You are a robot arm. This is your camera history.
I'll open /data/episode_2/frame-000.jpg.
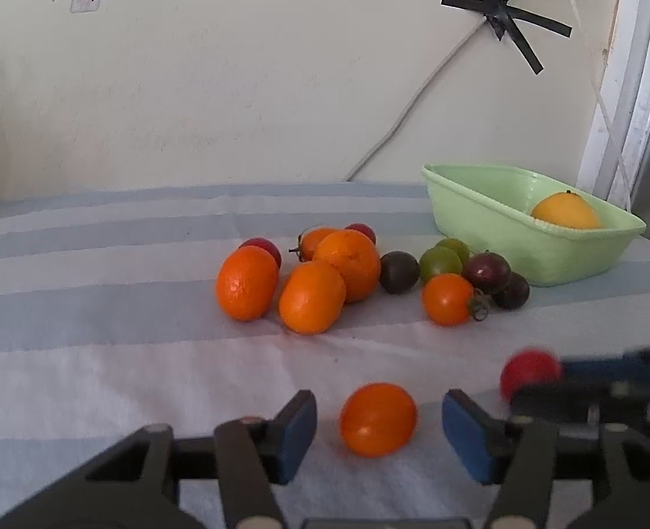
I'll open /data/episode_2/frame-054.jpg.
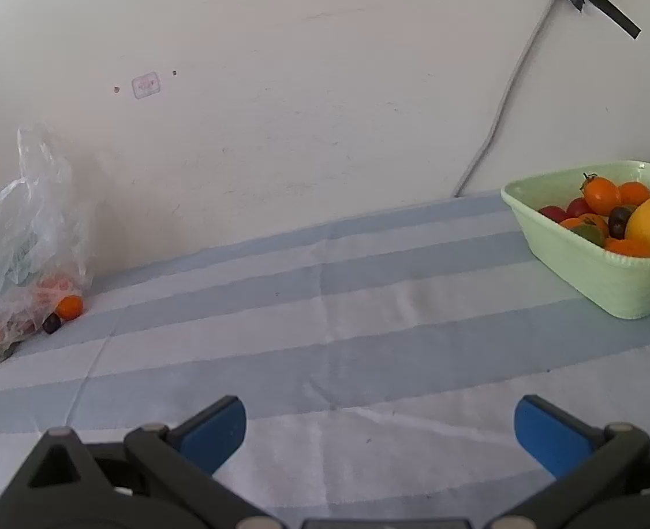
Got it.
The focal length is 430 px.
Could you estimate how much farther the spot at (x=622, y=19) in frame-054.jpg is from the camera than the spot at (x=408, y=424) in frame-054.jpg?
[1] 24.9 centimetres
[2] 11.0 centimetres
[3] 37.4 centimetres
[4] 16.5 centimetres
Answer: 4
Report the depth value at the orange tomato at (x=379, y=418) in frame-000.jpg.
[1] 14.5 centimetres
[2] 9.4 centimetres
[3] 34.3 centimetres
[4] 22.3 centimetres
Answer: 1
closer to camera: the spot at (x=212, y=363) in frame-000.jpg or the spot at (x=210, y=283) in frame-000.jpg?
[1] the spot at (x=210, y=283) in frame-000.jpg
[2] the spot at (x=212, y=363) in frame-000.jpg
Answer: 2
